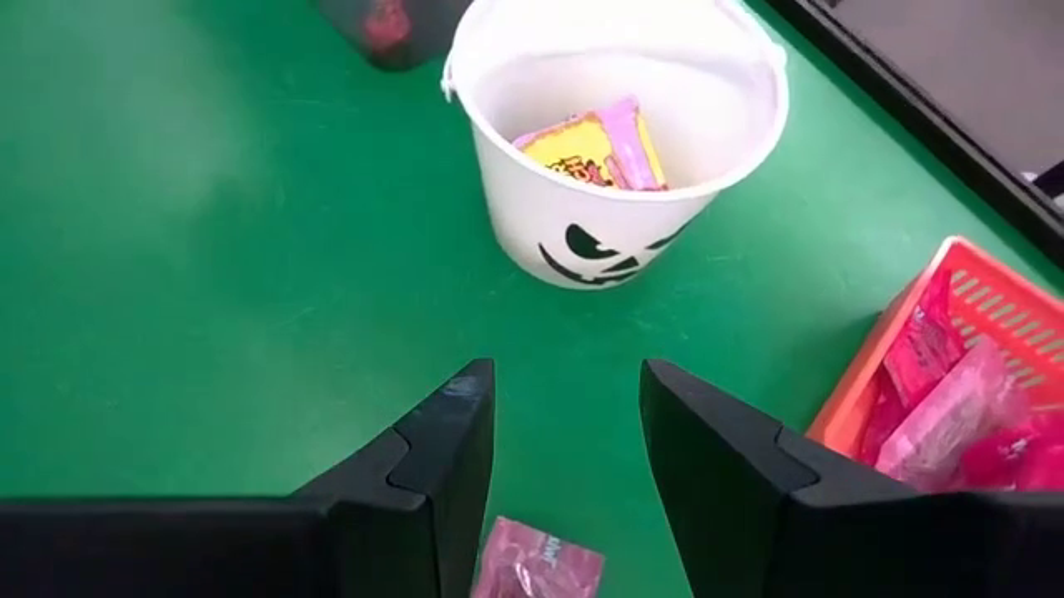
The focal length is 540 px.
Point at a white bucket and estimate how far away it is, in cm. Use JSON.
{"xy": [552, 57], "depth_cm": 29.6}
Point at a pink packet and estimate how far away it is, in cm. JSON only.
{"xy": [534, 565], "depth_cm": 24.9}
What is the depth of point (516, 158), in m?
0.208
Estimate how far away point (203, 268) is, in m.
0.300
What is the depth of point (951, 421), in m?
0.280
